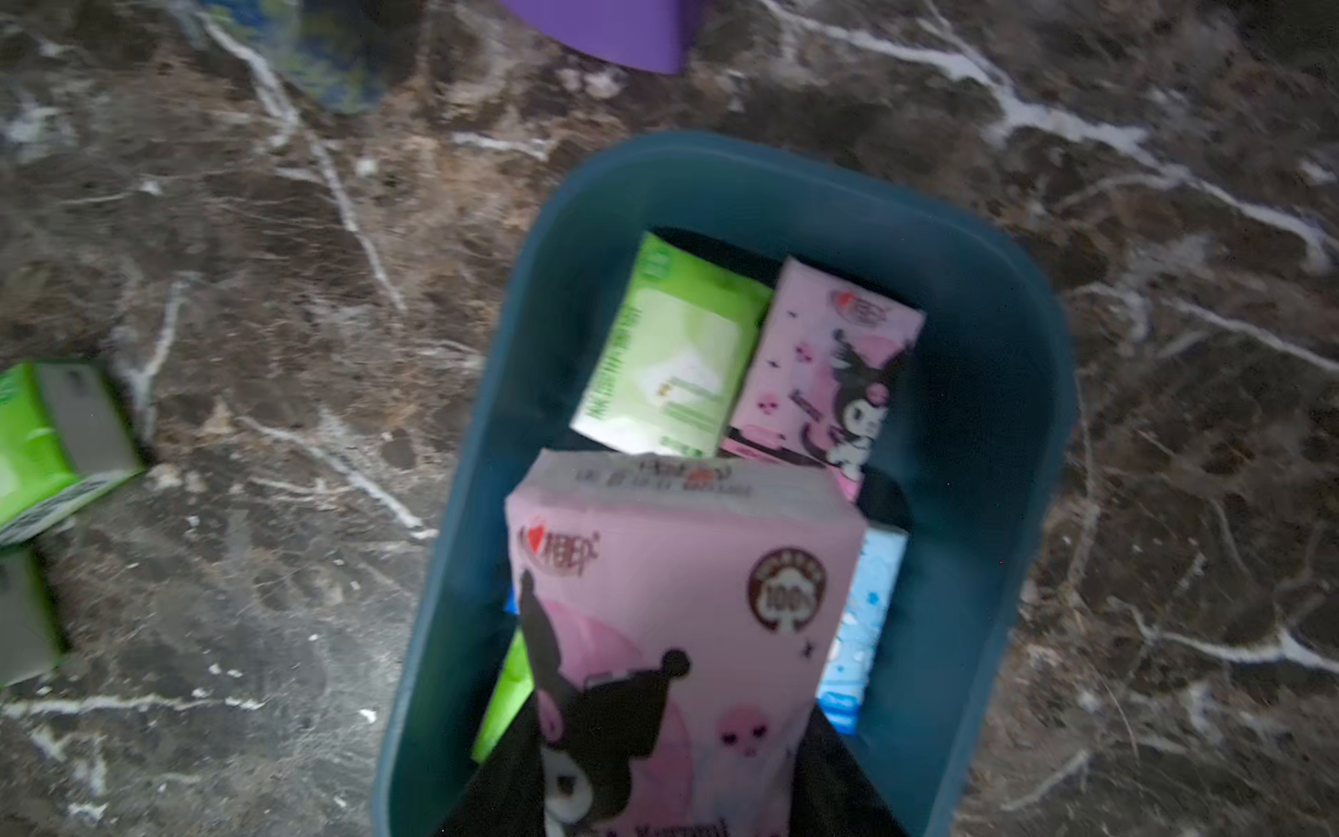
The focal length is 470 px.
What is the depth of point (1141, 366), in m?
0.193
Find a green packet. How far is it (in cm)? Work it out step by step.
Position in the image: (662, 388)
Opposite edges: (609, 333), (740, 383)
Apparent size = √((740 - 609)² + (383 - 333)²) = 140 px
Physical size ≈ 4.9 cm
Distance = focal length · physical size / apparent size = 470 · 4.9 / 140 = 16.4 cm
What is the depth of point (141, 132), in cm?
21.1
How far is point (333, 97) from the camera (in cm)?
19.5
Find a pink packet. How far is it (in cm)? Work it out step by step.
Position in the image: (685, 565)
Opposite edges: (526, 644), (830, 644)
Apparent size = 830 - 526 = 304 px
Physical size ≈ 4.4 cm
Distance = focal length · physical size / apparent size = 470 · 4.4 / 304 = 6.8 cm
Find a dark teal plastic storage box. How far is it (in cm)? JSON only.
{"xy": [973, 437], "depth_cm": 16.1}
